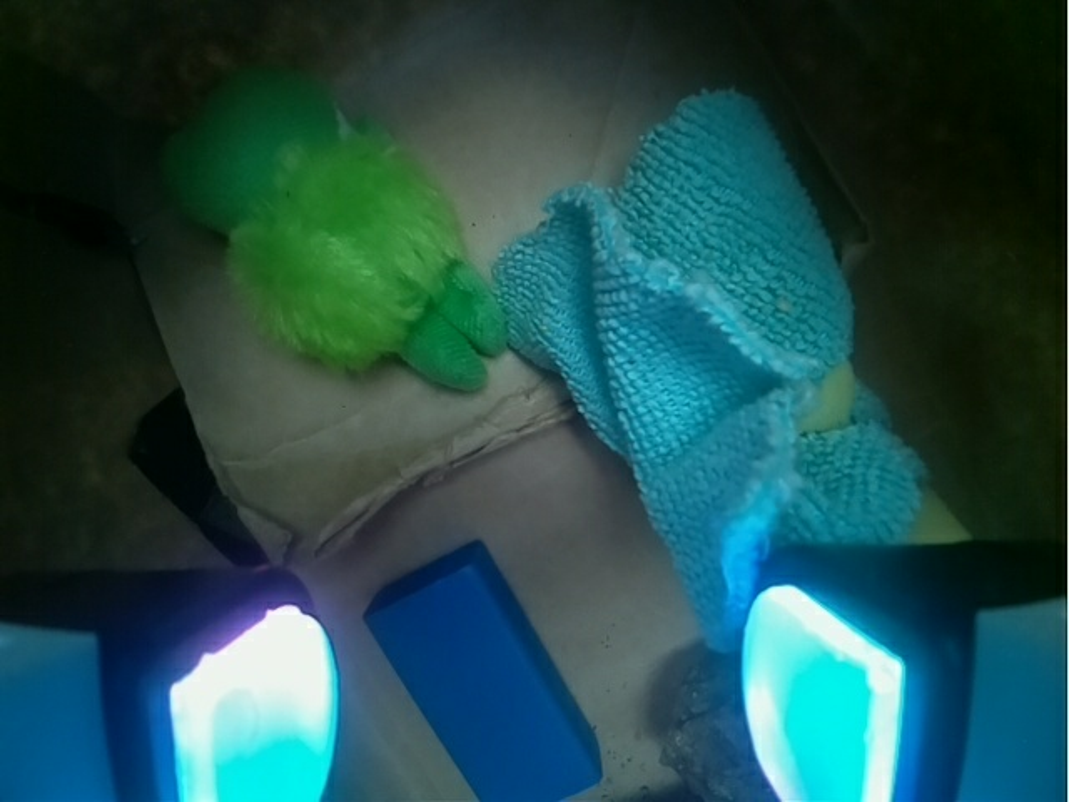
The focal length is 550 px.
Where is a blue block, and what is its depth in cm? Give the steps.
Pixel: (451, 627)
Edges: (429, 722), (545, 653)
Apparent span = √((545 − 429)² + (722 − 653)²) = 135 px
True span ≈ 3.2 cm
Distance from the camera = focal length × true span / apparent span = 550 × 3.2 / 135 = 13.0 cm
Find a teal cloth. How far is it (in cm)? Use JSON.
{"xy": [680, 293], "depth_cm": 7.5}
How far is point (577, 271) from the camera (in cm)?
9.6
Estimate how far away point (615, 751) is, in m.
0.137
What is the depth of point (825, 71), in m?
0.113
